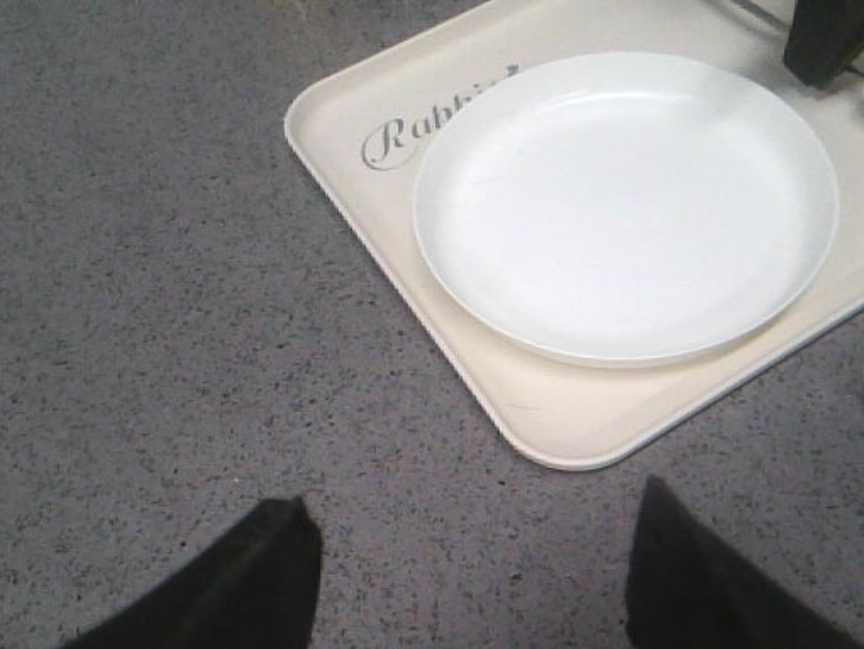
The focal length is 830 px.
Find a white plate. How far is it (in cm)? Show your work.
Pixel: (625, 210)
Edges: (414, 209), (837, 209)
Apparent size = 837 − 414 = 423 px
True size ≈ 18.2 cm
Distance = focal length × true size ÷ apparent size = 830 × 18.2 ÷ 423 = 35.7 cm
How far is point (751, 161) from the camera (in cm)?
38.9
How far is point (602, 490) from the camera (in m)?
0.312
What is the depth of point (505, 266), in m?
0.372
